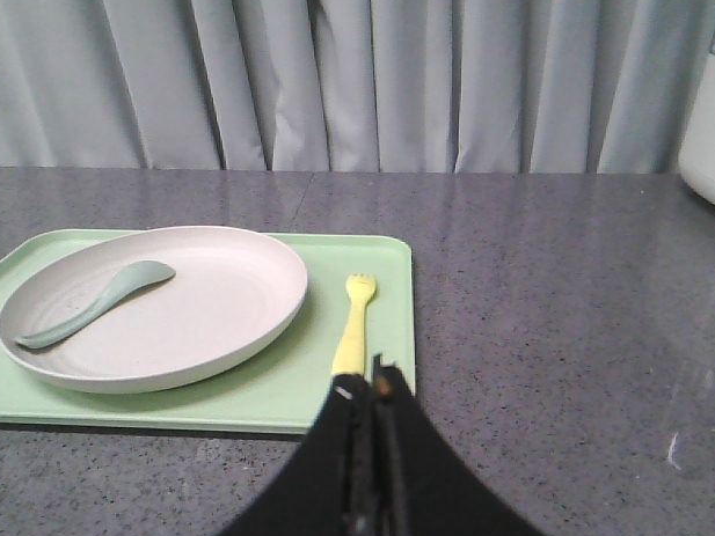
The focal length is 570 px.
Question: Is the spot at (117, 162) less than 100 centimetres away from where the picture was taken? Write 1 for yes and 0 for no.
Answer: 1

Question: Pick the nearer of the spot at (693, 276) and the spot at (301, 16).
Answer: the spot at (693, 276)

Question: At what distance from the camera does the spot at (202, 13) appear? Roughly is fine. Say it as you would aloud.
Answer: sixty-nine centimetres

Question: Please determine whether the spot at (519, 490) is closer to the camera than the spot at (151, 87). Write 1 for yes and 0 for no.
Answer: 1

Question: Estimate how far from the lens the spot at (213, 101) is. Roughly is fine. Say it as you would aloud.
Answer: seventy-five centimetres

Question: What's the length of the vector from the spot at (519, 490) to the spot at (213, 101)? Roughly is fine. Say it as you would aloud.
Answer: sixty-two centimetres

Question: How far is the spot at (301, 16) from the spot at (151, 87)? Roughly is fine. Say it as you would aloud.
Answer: twenty-two centimetres

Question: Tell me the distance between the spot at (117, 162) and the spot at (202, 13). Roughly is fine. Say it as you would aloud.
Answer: twenty-five centimetres

